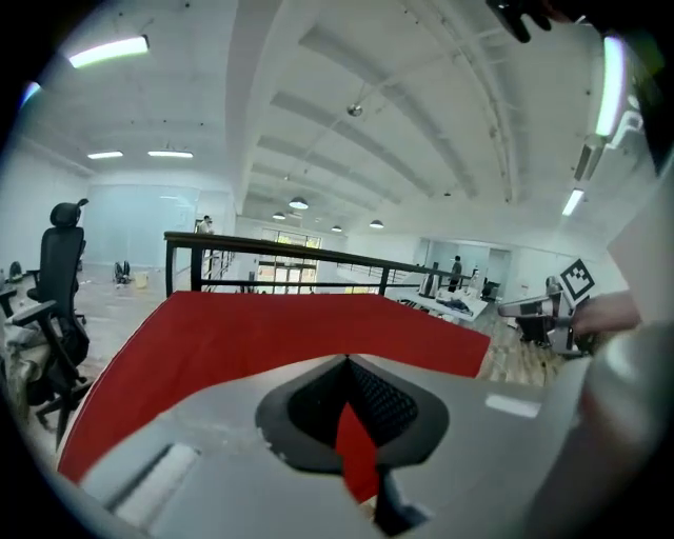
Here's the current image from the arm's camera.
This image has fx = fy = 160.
Say which is nearer to the lens: the surface at (457, 359) or the black railing at (275, 247).
=> surface at (457, 359)
Between the cloth at (264, 327) and the surface at (480, 185), which is nearer the lens?
=> cloth at (264, 327)
Depth estimate for the surface at (272, 346), please. [mm] Roughly is fine. Number only.
=> 378
